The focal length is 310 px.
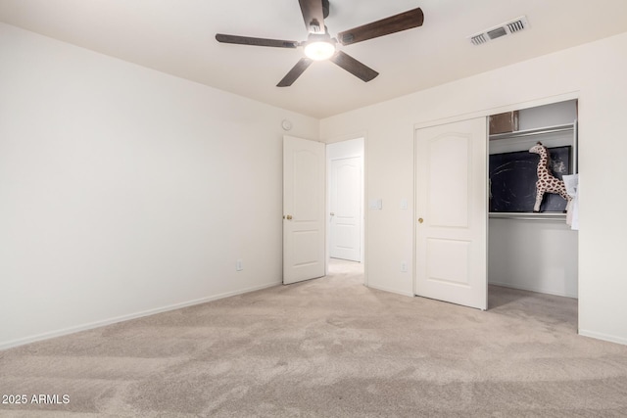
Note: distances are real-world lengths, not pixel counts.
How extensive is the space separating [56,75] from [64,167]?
0.77m

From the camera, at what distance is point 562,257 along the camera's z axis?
3834mm

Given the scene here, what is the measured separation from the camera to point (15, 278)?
7.82 feet

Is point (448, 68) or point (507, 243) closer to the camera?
point (448, 68)

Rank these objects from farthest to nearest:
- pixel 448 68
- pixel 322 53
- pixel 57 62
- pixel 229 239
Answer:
pixel 229 239 > pixel 448 68 > pixel 57 62 > pixel 322 53

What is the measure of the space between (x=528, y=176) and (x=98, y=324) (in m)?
5.16

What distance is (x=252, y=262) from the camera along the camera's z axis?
158 inches

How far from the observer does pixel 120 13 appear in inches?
86.9

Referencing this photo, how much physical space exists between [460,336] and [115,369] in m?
2.65

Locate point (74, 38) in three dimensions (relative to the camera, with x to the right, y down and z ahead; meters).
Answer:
(-1.99, -1.42, 2.55)

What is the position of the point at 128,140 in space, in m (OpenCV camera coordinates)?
(-1.79, -0.67, 2.96)

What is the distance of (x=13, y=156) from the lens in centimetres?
238

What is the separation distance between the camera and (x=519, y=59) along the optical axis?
2.88 metres

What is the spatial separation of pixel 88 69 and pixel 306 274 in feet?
11.3

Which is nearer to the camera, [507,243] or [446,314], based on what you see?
[446,314]

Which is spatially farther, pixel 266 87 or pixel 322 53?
pixel 266 87

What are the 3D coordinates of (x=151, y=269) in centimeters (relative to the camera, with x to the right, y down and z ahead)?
(-165, 62, 312)

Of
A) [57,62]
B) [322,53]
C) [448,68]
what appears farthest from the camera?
[448,68]

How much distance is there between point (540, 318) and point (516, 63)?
2511mm

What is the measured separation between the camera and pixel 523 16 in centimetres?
222

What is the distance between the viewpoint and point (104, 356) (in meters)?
2.23

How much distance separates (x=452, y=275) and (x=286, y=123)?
9.64ft

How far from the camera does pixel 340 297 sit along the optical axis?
147 inches
